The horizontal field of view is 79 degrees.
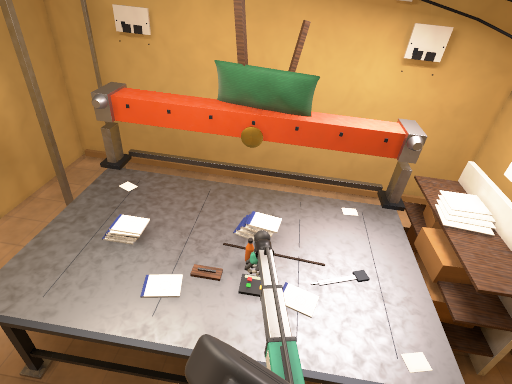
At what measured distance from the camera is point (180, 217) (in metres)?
2.271

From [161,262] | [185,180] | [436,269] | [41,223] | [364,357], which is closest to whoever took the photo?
[364,357]

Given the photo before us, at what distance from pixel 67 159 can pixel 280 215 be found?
310.7 centimetres

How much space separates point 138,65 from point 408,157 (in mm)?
2972

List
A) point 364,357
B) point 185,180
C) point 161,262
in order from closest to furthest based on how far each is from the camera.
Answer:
1. point 364,357
2. point 161,262
3. point 185,180

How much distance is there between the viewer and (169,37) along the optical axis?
329.4cm

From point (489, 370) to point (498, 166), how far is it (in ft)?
6.542

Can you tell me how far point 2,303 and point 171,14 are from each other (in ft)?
9.469

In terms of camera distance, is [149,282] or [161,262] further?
[161,262]

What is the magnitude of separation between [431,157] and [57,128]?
14.607ft

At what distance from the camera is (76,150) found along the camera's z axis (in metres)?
4.131

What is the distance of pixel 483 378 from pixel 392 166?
2.265 metres

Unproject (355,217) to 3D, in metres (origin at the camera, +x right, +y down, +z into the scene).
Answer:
(0.783, 0.201, 2.449)

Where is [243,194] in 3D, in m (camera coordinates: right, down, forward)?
(-0.104, 0.021, 2.576)

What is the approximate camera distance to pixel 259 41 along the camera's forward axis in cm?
320.1

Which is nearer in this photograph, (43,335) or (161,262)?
(161,262)

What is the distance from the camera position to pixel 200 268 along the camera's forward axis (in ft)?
6.070

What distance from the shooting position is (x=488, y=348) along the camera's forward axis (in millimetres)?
2142

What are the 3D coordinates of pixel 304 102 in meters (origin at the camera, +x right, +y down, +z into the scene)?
(0.349, -0.644, 2.240)

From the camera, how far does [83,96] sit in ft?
12.477

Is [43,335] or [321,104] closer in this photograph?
[43,335]

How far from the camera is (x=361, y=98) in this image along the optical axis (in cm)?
338.3

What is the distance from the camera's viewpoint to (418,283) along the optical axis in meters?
1.947
